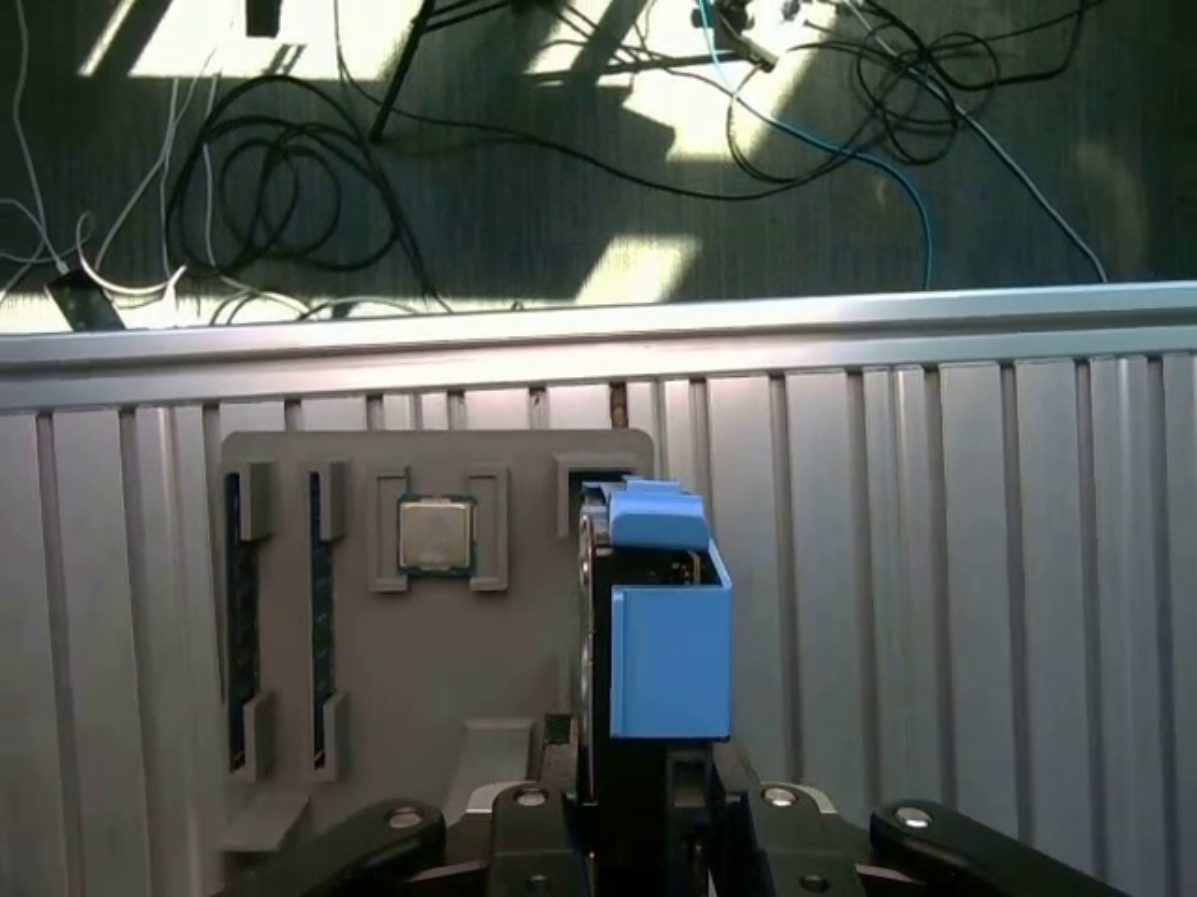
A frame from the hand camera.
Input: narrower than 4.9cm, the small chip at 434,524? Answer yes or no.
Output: yes
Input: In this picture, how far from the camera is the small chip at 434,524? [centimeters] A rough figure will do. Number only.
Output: 34
